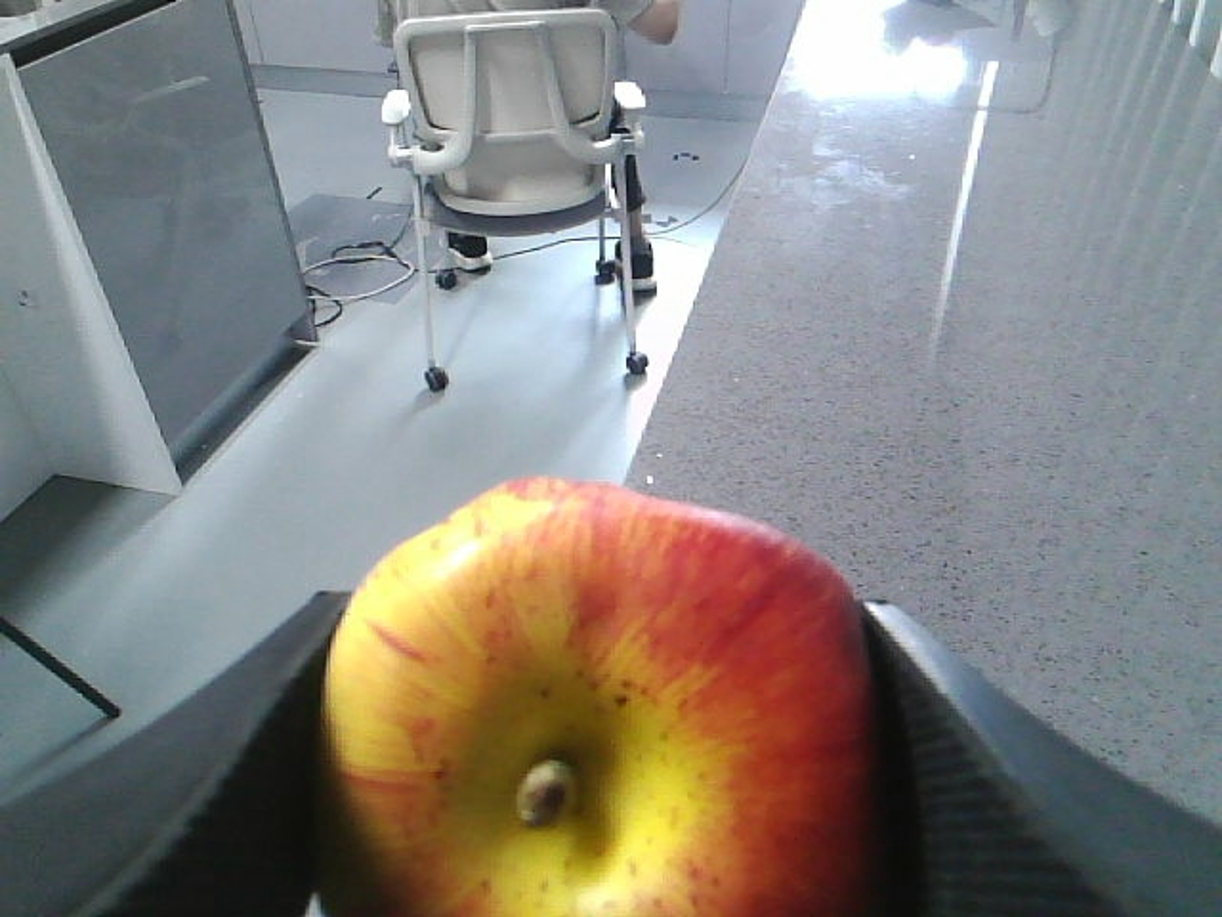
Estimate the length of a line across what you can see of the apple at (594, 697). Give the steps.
Physical size ~ 5.8 cm
Edge pixels: (325, 697), (869, 697)
Apparent size = 869 - 325 = 544 px
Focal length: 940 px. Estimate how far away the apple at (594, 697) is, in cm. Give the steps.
Depth = focal length * physical size / apparent size = 940 * 5.8 / 544 = 10.0 cm
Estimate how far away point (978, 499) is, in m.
0.728
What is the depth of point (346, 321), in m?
2.658
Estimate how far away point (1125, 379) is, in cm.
85.1
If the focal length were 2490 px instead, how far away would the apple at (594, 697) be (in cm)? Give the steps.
Depth = focal length * physical size / apparent size = 2490 * 5.8 / 544 = 26.5 cm
